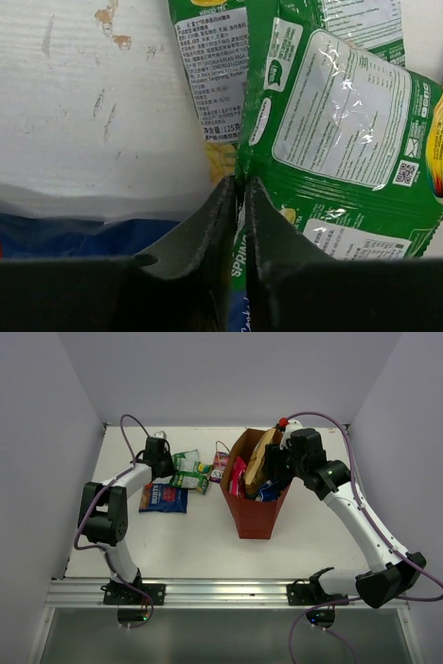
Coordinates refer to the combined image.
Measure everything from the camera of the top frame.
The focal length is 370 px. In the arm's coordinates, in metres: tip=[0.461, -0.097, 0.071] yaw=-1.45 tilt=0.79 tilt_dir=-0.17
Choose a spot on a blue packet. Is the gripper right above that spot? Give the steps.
Blue packet: pixel (58, 236)
Where the gripper would land: (225, 163)
Gap right in the image ≈ -0.075 m
Gap up in the image ≈ -0.029 m
Image right, in the arm's axes = (cos(yaw), sin(yaw)) = (cos(-1.45), sin(-1.45)) = (0.121, -0.993)
Image up, in the arm's axes = (-sin(yaw), cos(yaw)) = (0.993, 0.121)
Move = gap right × image right + gap up × image up = -0.075 × (0.121, -0.993) + (-0.029) × (0.993, 0.121) = (-0.038, 0.071) m
New position = tip + move = (0.461, -0.097) + (-0.038, 0.071) = (0.423, -0.026) m
Length of the move = √((-0.038)² + 0.071²) = 0.081 m
Lined up (within 0.02 m)? 0.081 ≥ 0.02, so no
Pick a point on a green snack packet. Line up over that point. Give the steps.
Green snack packet: pixel (361, 127)
Where the gripper would land: (225, 163)
Gap right in the image ≈ 0.051 m
Gap up in the image ≈ 0.021 m
Image right, in the arm's axes = (cos(yaw), sin(yaw)) = (cos(-1.45), sin(-1.45)) = (0.121, -0.993)
Image up, in the arm's axes = (-sin(yaw), cos(yaw)) = (0.993, 0.121)
Move = gap right × image right + gap up × image up = 0.051 × (0.121, -0.993) + 0.021 × (0.993, 0.121) = (0.027, -0.048) m
New position = tip + move = (0.461, -0.097) + (0.027, -0.048) = (0.488, -0.145) m
Length of the move = √(0.027² + (-0.048)²) = 0.055 m
Lined up before the move (within 0.02 m)? 0.055 ≥ 0.02, so no
